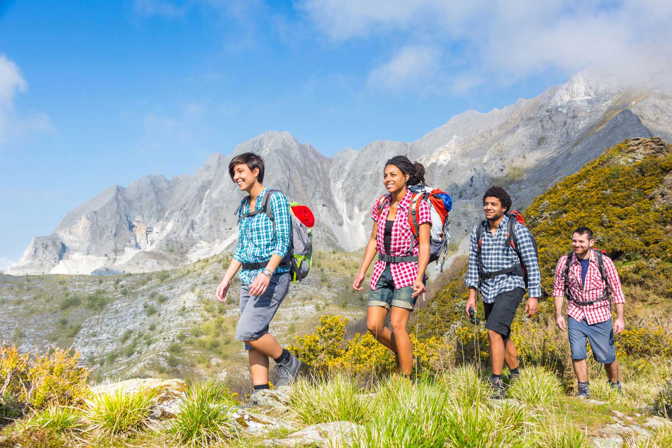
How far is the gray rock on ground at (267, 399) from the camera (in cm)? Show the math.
Edge pixels: (249, 398), (289, 398)
True size ≈ 36.4 cm
Size in the image = 289 - 249 = 40 px
Focal length ≈ 370 px
Depth = focal length · true size / size in the image = 370 · 36.4 / 40 = 336.7 cm
